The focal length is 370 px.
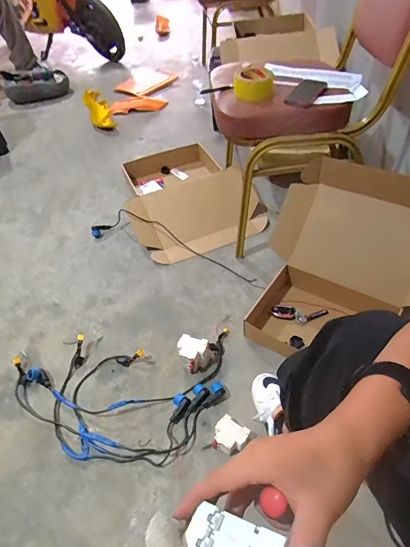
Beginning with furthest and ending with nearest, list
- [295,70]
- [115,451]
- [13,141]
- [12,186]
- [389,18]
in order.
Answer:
[13,141] > [12,186] > [295,70] > [389,18] > [115,451]

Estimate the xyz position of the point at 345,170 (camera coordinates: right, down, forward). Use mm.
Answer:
(405, -289, 1068)

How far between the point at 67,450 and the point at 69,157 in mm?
1427

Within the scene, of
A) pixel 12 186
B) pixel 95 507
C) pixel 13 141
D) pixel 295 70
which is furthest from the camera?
pixel 13 141

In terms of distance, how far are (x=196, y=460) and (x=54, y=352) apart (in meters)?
0.533

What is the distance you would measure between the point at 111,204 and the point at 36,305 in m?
0.562

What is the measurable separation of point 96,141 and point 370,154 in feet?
4.432

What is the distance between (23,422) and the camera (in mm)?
925

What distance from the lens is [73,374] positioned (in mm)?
1010

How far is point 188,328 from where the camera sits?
3.632ft

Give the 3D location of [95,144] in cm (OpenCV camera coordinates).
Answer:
(-55.7, -64.4, 200.3)

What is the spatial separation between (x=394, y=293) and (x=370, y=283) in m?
0.072

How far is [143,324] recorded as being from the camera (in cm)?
111.7

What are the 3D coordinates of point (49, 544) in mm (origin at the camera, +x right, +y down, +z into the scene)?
(-325, 565, 722)

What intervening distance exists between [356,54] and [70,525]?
1628 mm

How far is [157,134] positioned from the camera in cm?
197.7

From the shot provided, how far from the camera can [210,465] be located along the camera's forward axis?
0.795 metres

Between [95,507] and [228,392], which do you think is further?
[228,392]

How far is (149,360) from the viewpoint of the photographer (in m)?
1.016

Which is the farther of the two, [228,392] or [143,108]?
[143,108]

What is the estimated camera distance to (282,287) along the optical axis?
112.6 centimetres

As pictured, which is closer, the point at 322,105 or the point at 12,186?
the point at 322,105

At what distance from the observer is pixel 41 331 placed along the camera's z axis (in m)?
1.134
